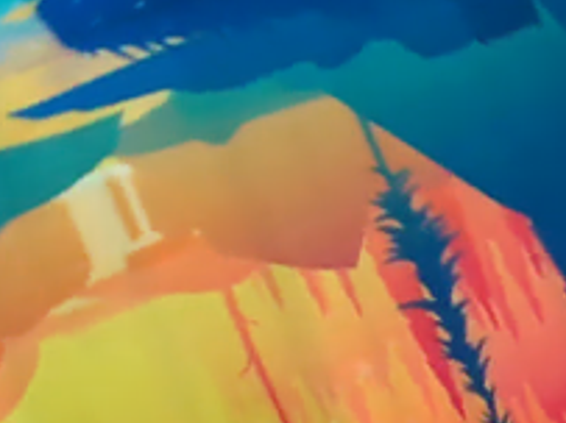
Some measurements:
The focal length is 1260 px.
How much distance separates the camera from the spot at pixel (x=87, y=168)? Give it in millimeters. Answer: It's about 390 mm away.
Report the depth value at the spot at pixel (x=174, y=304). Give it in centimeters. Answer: Maybe 38.4 cm.
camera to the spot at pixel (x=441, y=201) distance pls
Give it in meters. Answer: Approximately 0.373 m.
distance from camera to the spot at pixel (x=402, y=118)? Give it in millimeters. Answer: Looks like 377 mm.
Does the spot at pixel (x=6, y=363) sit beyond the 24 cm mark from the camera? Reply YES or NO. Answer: YES.
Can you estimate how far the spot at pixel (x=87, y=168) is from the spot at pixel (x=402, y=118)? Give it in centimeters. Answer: About 9.3 cm, straight-line.
